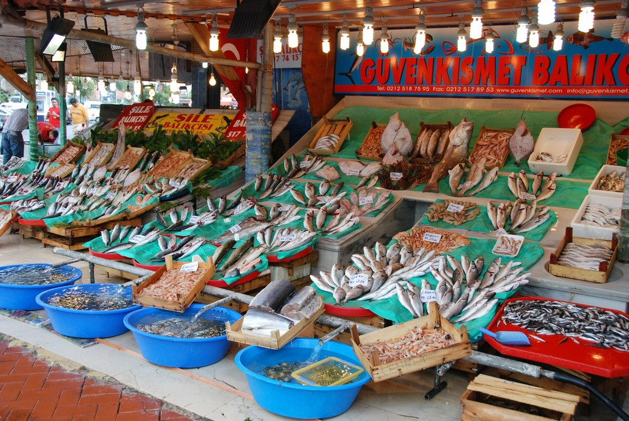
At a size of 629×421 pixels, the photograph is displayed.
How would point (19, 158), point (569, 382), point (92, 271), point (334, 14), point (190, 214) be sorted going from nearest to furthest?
point (569, 382) < point (92, 271) < point (190, 214) < point (334, 14) < point (19, 158)

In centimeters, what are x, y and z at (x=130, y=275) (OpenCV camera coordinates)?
(-221, 78, 657)

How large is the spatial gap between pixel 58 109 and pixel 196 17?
16.0 m

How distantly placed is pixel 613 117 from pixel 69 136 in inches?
917

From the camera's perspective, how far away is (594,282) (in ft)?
15.9

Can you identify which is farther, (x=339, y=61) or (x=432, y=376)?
(x=339, y=61)

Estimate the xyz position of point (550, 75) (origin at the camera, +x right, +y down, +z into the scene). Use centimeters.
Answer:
(362, -208, 839)

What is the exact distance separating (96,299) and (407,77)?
6.67 meters

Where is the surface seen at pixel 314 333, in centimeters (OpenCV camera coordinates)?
(0, 110, 486)

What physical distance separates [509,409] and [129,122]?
11.1 metres

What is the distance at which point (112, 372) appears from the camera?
14.4 ft

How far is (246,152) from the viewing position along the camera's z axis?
8906 mm

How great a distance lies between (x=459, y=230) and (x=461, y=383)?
2310 millimetres

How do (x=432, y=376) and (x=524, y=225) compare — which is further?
(x=524, y=225)

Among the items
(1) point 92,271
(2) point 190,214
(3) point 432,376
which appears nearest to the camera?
(3) point 432,376

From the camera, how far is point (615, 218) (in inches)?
231

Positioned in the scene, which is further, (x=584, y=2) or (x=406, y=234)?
(x=406, y=234)

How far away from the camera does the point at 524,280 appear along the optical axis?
4.87 meters

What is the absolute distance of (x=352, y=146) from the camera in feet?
29.5

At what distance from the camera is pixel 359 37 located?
356 inches

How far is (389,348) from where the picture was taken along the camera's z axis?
154 inches

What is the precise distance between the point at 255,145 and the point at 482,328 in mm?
5517

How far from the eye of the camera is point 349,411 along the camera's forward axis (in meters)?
3.85
